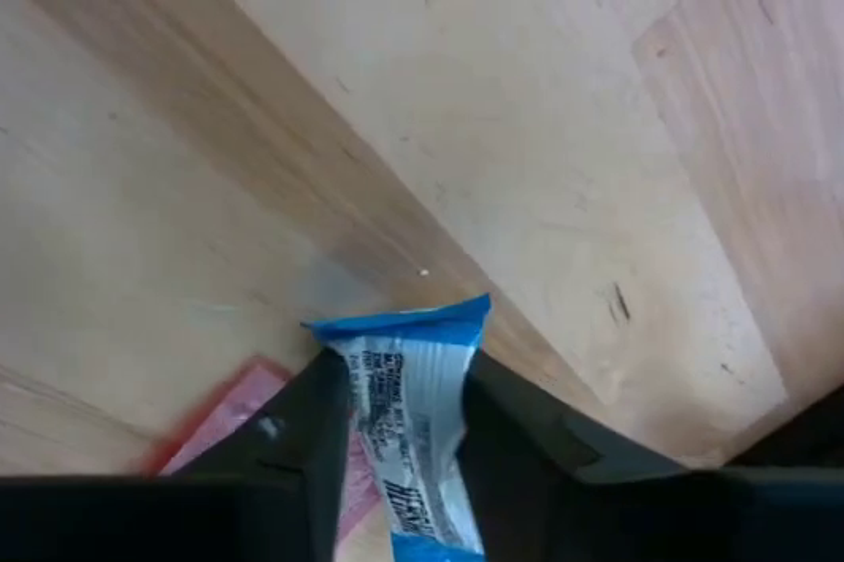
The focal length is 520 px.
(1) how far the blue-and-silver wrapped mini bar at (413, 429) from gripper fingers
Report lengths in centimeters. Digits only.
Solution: 1.6
